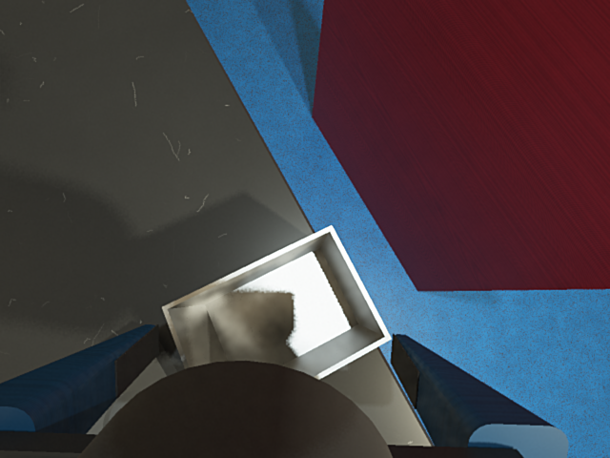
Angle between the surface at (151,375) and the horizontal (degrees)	0
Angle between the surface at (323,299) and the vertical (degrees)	90
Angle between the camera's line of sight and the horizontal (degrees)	77
